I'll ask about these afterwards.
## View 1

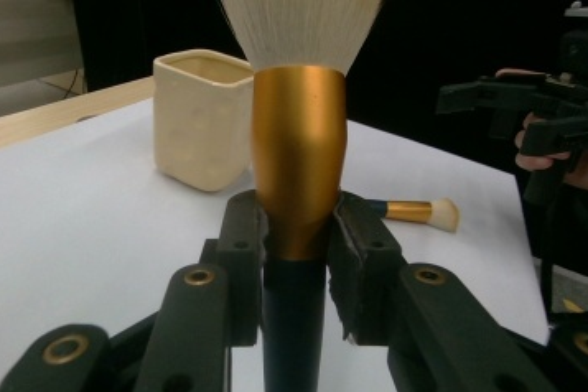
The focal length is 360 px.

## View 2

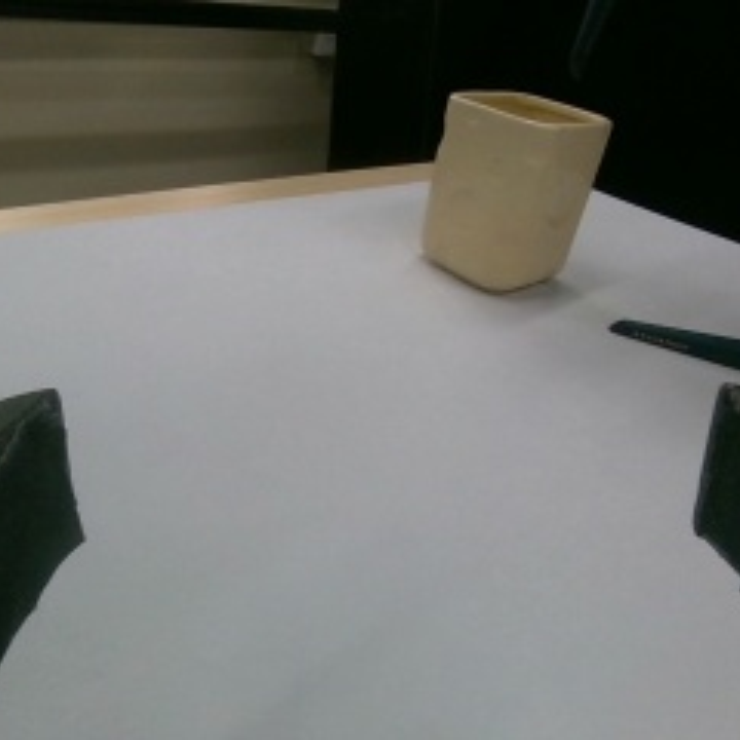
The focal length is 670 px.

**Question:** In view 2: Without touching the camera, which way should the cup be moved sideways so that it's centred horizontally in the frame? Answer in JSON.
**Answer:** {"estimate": "left"}

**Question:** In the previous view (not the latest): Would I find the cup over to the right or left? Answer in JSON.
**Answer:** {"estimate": "left"}

